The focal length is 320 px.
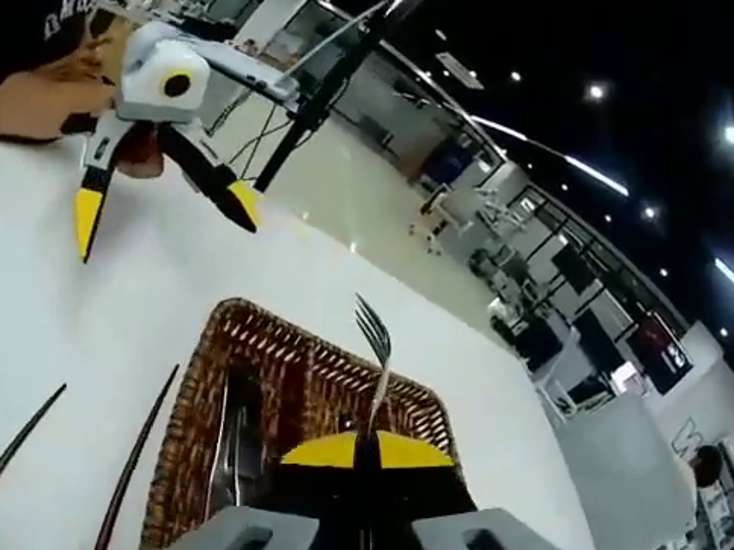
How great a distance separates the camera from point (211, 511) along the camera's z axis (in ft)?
0.466

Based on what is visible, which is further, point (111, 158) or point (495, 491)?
point (495, 491)

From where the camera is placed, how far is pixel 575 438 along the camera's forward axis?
657mm

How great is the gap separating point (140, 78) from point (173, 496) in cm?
29.3

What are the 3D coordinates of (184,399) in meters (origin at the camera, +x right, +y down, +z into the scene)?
(-0.103, 0.069, 0.149)

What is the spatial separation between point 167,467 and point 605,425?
95.5 cm

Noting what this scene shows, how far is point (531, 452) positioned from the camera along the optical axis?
491 millimetres

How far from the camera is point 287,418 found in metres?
0.222

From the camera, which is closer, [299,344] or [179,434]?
[179,434]

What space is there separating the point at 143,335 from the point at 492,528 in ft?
0.843

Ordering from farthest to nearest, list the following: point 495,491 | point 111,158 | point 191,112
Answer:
1. point 495,491
2. point 191,112
3. point 111,158

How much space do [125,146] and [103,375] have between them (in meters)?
0.180

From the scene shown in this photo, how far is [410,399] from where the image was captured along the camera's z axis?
324 mm

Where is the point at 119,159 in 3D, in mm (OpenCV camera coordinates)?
(-200, -97, 190)

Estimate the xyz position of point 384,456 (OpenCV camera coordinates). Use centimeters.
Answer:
(0.6, 5.6, 8.8)

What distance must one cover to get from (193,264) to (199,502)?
0.758 ft

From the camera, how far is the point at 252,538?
4.8cm

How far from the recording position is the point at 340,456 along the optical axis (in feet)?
0.286

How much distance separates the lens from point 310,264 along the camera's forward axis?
0.449 metres

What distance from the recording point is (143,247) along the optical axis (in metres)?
0.262

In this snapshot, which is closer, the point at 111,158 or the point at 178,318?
the point at 111,158

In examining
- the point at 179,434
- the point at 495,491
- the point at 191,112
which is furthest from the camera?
the point at 495,491

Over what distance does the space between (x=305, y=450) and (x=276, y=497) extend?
26mm
